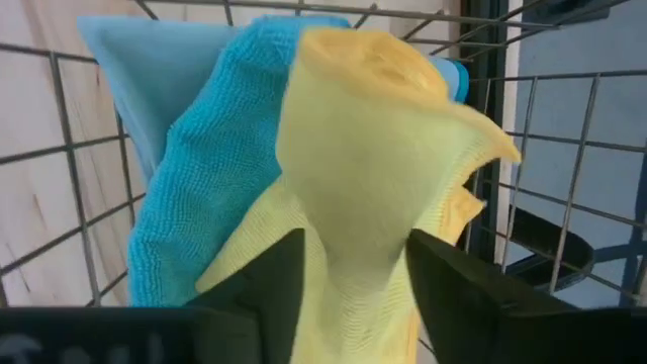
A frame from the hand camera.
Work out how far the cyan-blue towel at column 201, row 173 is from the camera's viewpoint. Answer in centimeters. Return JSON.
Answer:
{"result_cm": 13.2}
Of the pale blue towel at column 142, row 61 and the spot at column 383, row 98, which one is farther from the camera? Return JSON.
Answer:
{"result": "pale blue towel at column 142, row 61"}
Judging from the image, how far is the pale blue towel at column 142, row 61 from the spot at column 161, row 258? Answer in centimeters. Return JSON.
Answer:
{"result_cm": 7.6}
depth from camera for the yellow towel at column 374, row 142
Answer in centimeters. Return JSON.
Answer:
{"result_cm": 9.2}
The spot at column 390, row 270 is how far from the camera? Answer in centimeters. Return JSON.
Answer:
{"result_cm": 11.2}
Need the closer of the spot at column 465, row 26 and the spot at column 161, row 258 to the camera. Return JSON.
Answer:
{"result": "spot at column 161, row 258"}
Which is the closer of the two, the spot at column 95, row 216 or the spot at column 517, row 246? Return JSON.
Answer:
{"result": "spot at column 95, row 216"}
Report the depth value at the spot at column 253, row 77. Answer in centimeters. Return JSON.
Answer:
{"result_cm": 11.9}
